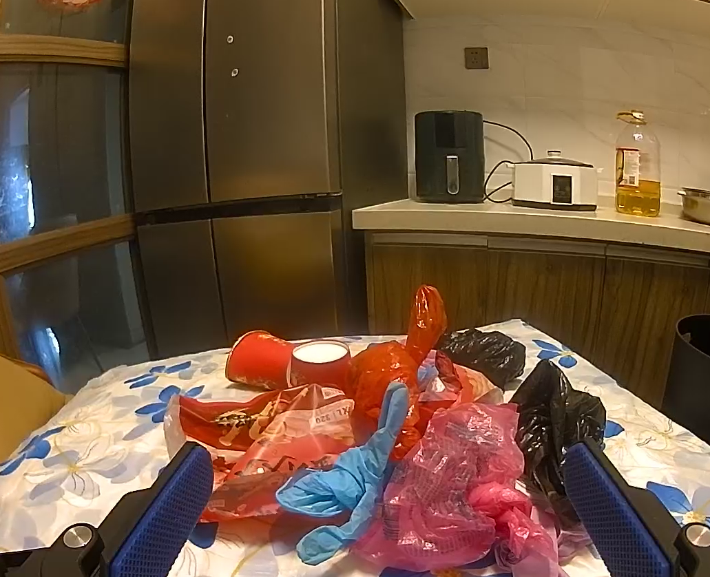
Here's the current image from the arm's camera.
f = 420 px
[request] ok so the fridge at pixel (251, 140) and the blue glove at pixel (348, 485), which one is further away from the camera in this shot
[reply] The fridge.
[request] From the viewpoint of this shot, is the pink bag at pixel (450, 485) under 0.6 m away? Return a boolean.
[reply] True
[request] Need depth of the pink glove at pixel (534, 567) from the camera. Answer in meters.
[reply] 0.198 m.
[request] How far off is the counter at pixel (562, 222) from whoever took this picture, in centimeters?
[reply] 89.5 cm.
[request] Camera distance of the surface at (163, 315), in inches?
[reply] 50.4 in.
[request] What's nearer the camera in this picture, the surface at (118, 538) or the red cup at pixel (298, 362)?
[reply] The surface at (118, 538).
